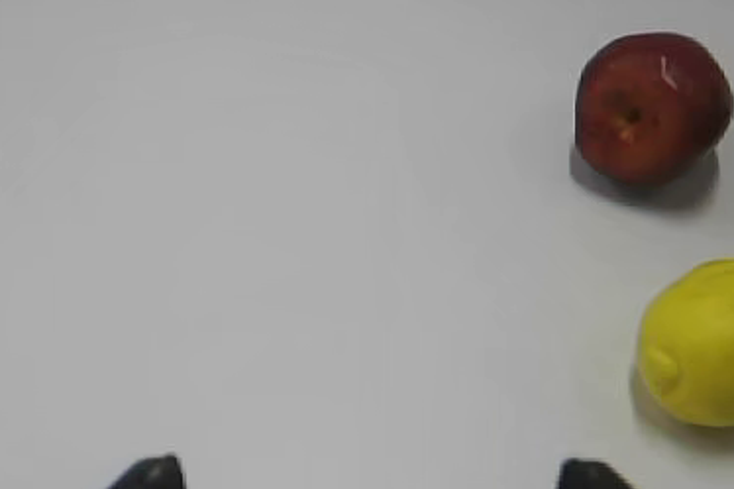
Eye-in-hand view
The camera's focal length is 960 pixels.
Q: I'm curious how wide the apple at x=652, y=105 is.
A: 6.6 cm
